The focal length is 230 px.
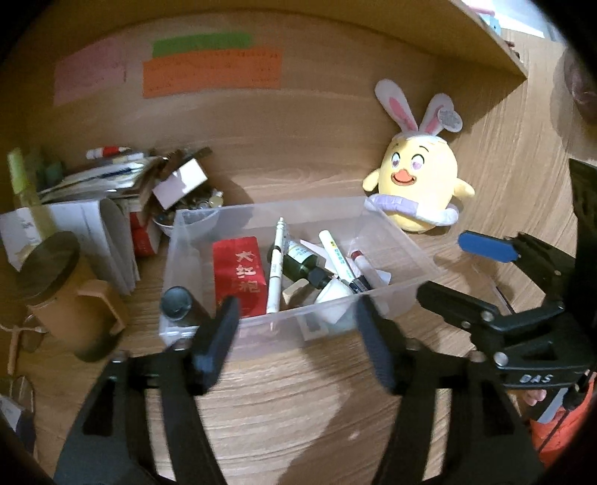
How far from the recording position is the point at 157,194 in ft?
0.84

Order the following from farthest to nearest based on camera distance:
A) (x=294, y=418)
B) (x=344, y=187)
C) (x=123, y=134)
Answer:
(x=344, y=187)
(x=123, y=134)
(x=294, y=418)

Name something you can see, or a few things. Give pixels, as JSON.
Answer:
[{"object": "clear bin", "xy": [407, 295]}]

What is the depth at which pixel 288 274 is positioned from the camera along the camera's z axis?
0.25m

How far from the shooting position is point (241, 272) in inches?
9.46

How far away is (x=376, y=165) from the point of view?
1.426ft

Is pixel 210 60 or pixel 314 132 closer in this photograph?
pixel 210 60

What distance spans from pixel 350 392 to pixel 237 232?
8.88 inches

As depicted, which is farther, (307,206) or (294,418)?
(307,206)

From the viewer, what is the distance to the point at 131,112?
229 mm

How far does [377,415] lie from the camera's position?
15.4 centimetres

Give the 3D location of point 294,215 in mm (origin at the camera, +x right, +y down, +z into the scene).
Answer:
(-4, -34, 297)

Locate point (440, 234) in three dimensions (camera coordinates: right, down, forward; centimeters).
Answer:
(28.7, -1.2, 39.7)

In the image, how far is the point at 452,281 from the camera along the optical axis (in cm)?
29.9

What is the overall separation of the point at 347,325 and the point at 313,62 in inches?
14.47

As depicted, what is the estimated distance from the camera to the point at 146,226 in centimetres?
25.3

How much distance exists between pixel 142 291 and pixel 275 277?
17.8 cm

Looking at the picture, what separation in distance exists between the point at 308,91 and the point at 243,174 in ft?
0.57
